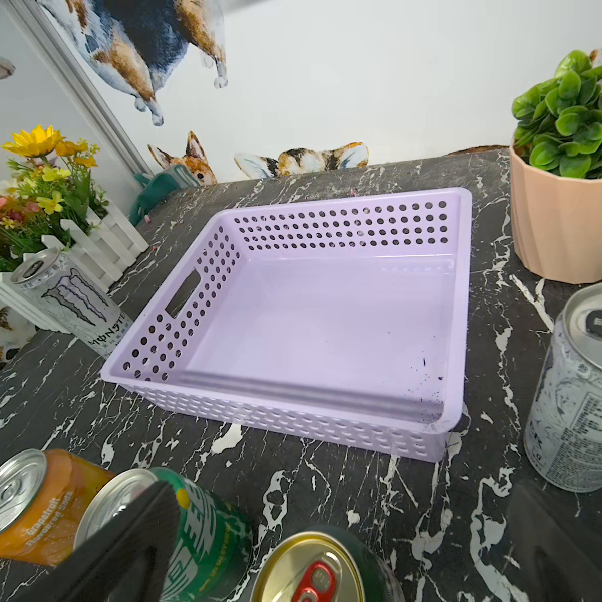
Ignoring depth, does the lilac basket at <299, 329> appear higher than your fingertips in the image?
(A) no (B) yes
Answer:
(B)
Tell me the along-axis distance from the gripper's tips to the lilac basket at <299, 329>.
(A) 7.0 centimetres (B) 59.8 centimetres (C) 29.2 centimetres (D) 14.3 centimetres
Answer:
(C)
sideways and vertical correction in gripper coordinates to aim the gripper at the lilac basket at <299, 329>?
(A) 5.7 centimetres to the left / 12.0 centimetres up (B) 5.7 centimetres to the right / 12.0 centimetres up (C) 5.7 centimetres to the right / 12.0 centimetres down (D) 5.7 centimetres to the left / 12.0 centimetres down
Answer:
(D)
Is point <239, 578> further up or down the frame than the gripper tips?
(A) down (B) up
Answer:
(A)
